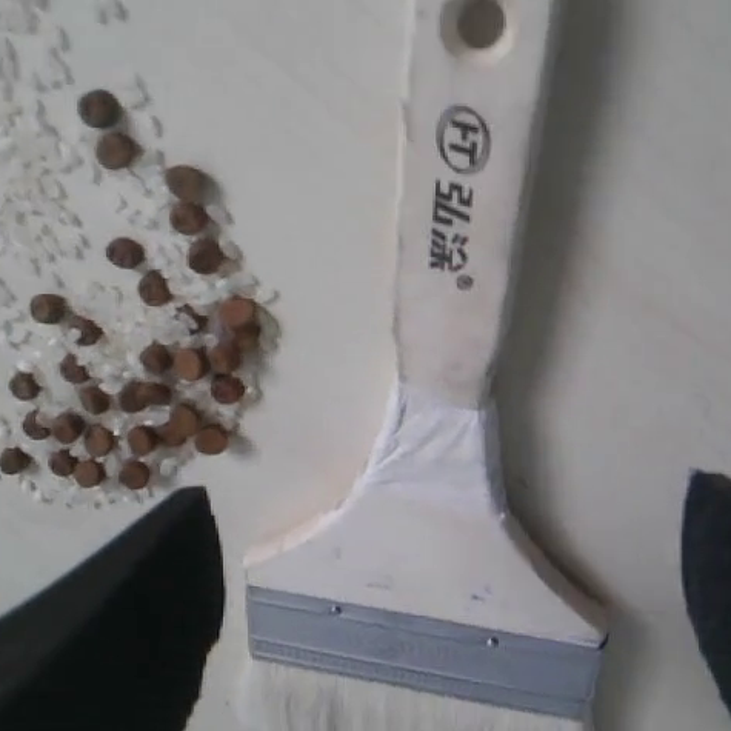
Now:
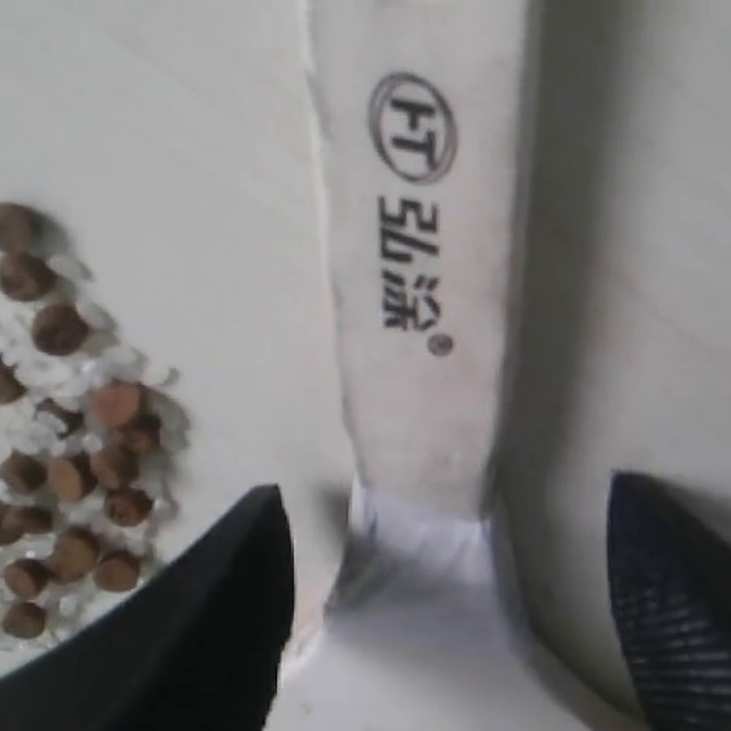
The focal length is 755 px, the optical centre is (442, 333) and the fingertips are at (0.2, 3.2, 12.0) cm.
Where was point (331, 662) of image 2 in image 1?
[361, 515]
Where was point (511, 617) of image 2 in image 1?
[493, 487]
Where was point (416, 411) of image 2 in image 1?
[443, 328]
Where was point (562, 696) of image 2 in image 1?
[523, 554]
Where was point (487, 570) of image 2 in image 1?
[479, 448]
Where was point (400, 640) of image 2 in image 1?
[412, 500]
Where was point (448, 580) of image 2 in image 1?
[451, 454]
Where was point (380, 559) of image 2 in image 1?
[405, 435]
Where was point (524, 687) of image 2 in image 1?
[495, 542]
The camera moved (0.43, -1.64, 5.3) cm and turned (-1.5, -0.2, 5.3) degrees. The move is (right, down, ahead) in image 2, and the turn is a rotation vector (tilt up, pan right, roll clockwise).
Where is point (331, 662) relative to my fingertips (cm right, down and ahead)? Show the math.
Match in image 1: (361, 515)
Lens distortion: small
With the camera's turn undone = (361, 515) rotated by (1.5, 0.2, -5.3) degrees = (380, 501)
Parallax in y = 501 - 662 = -161 px
Pixels from centre = 501 - 333 = 168 px
Depth = (focal length · move down - pixels from centre · move ahead) / parallax = (755 · (-1.64) - 168 · 5.3) / (-161) = (-1238.2 - 890.4) / (-161) = -2128.6 / (-161) = 13.2 cm
Right of the camera = (x - centre x) · depth / focal length = (331 - 442) · 13.2 / 755 = -1.9 cm
Down from the camera = (y - centre y) · depth / focal length = (662 - 333) · 13.2 / 755 = 5.8 cm
From the fingertips = (right, down, depth) - fingertips = (-1.9, 5.8, 13.2) - (0.2, 3.2, 12.0) = (-2.1, 2.6, 1.2) cm
Between the fingers? no
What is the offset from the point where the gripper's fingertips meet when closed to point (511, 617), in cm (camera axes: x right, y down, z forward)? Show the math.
Match in image 1: (493, 487)
Lens distortion: small
With the camera's turn undone = (493, 487) rotated by (1.5, 0.2, -5.3) degrees = (508, 461)
Parallax in y = 461 - 617 = -156 px
Pixels from centre = 461 - 333 = 128 px
Depth = (focal length · move down - pixels from centre · move ahead) / parallax = (755 · (-1.64) - 128 · 5.3) / (-156) = (-1238.2 - 678.4) / (-156) = -1916.6 / (-156) = 12.3 cm
Right of the camera = (x - centre x) · depth / focal length = (511 - 442) · 12.3 / 755 = 1.1 cm
Down from the camera = (y - centre y) · depth / focal length = (617 - 333) · 12.3 / 755 = 4.6 cm
From the fingertips = (right, down, depth) - fingertips = (1.1, 4.6, 12.3) - (0.2, 3.2, 12.0) = (0.9, 1.4, 0.3) cm
Between the fingers? maybe
